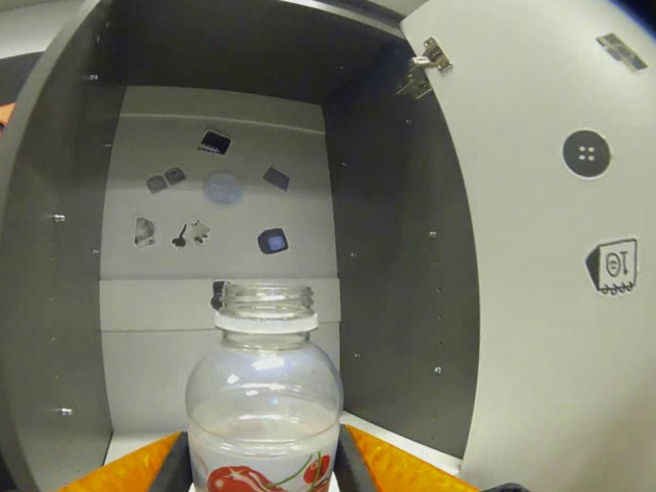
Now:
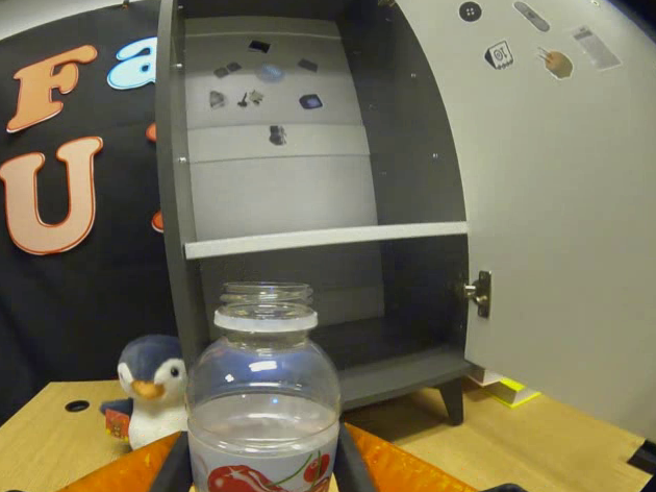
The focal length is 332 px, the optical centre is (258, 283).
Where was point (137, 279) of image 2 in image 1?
hidden
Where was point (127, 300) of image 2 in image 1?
hidden
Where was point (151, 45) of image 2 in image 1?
hidden
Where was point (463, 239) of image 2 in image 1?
hidden
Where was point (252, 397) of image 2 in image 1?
moved
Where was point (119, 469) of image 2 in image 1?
on the gripper
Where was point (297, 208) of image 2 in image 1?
hidden
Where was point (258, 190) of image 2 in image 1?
[190, 374]
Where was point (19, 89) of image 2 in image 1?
out of view
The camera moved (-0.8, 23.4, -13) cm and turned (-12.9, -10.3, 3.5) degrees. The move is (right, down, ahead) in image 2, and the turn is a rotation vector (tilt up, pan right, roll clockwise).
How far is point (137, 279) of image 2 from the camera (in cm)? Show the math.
Same point in image 1: hidden, so can't triangulate
Estimated depth ~ 74.6 cm
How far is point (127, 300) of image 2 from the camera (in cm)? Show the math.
Same point in image 1: hidden, so can't triangulate
Estimated depth ~ 75.2 cm
